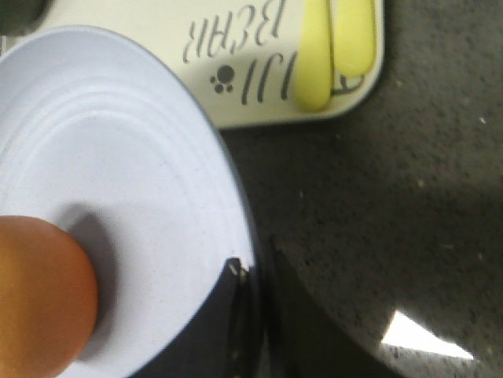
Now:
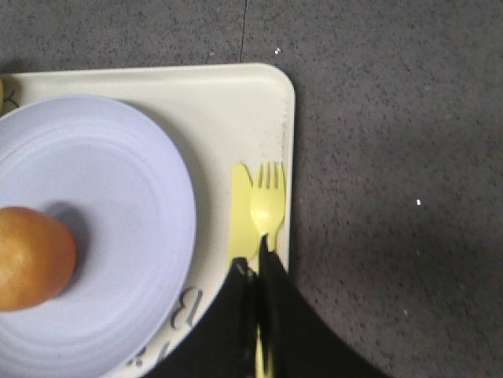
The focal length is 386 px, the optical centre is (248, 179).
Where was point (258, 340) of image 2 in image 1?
on the gripper
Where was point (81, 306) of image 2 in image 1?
[173, 48]
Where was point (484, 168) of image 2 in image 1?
out of view
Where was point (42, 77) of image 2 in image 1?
out of view
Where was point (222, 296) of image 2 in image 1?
on the gripper
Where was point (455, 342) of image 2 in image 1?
out of view
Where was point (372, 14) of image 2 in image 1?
out of view
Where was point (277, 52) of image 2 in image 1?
out of view
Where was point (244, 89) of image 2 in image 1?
out of view
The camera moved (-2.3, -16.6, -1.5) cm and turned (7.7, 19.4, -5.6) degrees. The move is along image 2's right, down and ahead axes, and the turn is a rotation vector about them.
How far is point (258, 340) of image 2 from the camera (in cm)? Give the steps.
Match in image 1: it moves with the camera, so can't triangulate
Depth ≈ 10.8 cm
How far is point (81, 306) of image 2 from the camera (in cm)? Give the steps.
Match in image 1: (173, 48)
Lens distortion: small
Corrected for the turn = (173, 48) rotated by (-7.7, -19.4, 5.6) degrees = (41, 77)
Disparity in y = 77 − 306 = -229 px
Pixels from centre = 77 − 179 = -102 px
Depth = (focal length × move down − pixels from centre × move ahead) ÷ disparity = (386 × (-16.6) − (-102) × (-1.5)) ÷ (-229) = (-6407.6 − 153) ÷ (-229) = -6560.6 ÷ (-229) = 28.6 cm
